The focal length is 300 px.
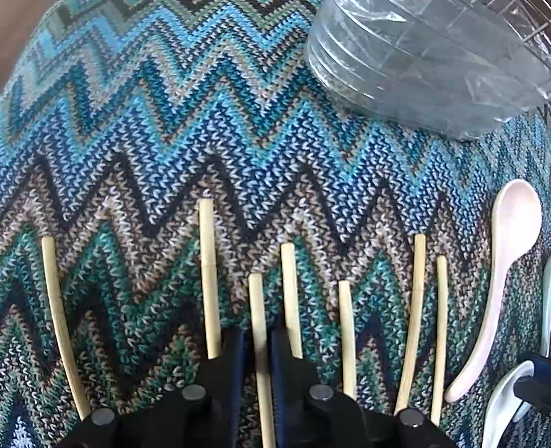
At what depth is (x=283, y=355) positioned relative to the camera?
9.5 centimetres

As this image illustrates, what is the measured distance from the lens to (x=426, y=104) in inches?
5.31

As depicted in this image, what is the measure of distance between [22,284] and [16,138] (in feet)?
0.244

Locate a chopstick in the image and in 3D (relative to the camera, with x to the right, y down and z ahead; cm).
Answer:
(257, 309), at (-0.7, 3.4, 11.5)

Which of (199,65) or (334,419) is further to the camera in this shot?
(199,65)

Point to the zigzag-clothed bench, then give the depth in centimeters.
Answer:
(166, 126), 12.6 centimeters

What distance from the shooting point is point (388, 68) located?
0.115 metres

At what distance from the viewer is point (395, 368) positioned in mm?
123

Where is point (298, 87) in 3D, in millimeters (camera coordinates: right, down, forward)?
(13, -74, 148)

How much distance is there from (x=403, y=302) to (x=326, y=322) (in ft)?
0.137

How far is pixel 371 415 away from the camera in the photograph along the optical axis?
0.226 feet

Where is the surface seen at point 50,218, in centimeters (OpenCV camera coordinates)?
(-9.9, -0.5, 10.4)

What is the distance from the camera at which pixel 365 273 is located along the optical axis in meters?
0.130

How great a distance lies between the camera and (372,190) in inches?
5.54

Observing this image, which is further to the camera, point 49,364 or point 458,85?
point 458,85

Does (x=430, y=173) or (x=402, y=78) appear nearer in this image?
(x=402, y=78)

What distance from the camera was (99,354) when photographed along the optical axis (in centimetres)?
9.8

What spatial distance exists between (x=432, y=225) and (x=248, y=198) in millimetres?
99

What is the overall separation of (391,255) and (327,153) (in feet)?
0.190
